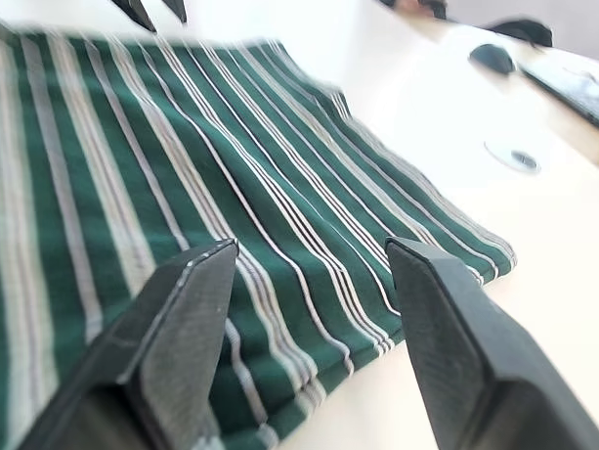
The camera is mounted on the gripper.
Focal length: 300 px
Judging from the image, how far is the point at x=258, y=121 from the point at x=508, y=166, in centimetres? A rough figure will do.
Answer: Approximately 25 centimetres.
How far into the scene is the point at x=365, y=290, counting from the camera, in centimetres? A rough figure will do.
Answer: 15 centimetres.
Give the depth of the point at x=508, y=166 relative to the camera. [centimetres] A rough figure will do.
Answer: Close to 30 centimetres.
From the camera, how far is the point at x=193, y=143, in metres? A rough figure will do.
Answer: That's 0.19 metres.
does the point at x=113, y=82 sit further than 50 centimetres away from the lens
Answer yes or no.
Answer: No
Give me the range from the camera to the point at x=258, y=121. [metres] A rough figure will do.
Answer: Close to 0.24 metres.
